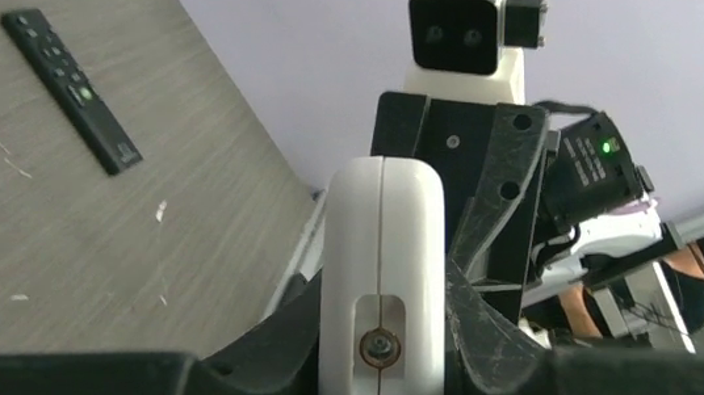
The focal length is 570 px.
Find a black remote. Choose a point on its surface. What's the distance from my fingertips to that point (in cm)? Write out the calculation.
Where the fingertips would meet: pixel (385, 261), depth ≈ 14.9 cm
Black remote: pixel (24, 22), depth ≈ 45.2 cm
Forward = object depth − fingertip depth = 45.2 − 14.9 = 30.3 cm
Right of the fingertips ≈ -29.8 cm
Down from the fingertips ≈ -15.4 cm
Straight-line distance = √(forward² + right² + down²) = √(30.3² + (-29.8)² + (-15.4)²) = 45.2 cm
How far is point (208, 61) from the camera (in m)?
0.726
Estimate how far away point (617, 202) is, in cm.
31.8
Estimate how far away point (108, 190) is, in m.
0.475
